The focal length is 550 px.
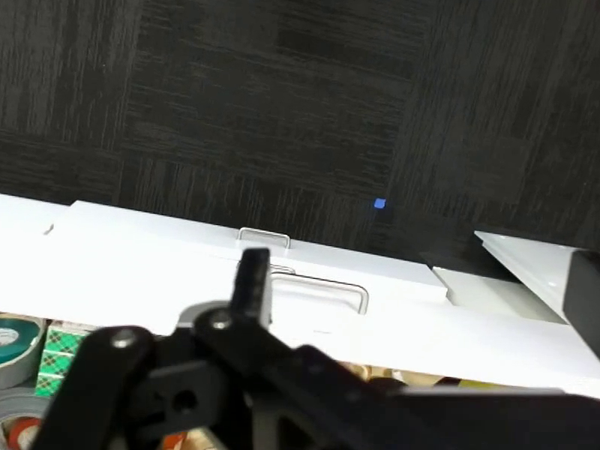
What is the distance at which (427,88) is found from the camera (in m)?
1.291

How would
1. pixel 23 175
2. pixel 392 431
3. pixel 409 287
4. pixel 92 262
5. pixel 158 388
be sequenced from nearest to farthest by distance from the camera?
pixel 392 431
pixel 158 388
pixel 92 262
pixel 409 287
pixel 23 175

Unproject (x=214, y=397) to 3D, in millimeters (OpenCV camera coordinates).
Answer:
(-18, 36, 117)

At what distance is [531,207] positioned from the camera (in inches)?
55.32

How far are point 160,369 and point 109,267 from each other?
18.52 inches

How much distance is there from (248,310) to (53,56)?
124.7 centimetres

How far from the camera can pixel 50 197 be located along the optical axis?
50.49 inches

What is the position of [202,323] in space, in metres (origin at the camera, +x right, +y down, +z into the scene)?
(-0.020, 0.020, 0.115)

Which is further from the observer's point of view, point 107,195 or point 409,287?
point 107,195

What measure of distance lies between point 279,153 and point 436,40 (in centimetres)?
45.1

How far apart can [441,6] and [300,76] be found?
35.9cm

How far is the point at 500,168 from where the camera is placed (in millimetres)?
1367

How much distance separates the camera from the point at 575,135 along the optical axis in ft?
4.454

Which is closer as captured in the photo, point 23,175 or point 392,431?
point 392,431

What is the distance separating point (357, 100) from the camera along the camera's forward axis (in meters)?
1.285

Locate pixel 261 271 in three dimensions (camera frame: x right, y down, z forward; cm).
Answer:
(-1.0, 1.2, 14.0)

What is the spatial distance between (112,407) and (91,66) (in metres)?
1.251

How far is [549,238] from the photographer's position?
1.435 meters

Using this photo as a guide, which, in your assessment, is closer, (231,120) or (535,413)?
(535,413)

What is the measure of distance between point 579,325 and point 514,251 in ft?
4.016

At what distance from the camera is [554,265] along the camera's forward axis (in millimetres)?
1251

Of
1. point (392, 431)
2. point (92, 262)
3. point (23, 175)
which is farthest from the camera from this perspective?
point (23, 175)

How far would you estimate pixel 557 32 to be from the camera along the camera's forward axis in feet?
4.198
